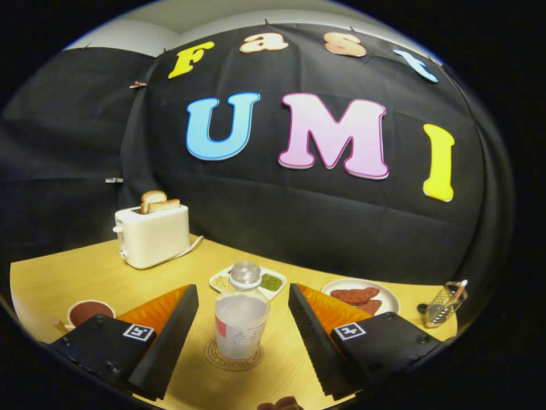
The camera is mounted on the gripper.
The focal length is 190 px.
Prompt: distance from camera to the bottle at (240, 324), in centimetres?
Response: 12.9

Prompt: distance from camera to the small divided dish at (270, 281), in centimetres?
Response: 42.0

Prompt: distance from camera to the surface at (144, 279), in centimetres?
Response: 33.6

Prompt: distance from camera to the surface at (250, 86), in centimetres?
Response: 55.2

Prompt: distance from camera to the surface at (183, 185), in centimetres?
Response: 68.5

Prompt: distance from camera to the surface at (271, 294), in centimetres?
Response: 36.8

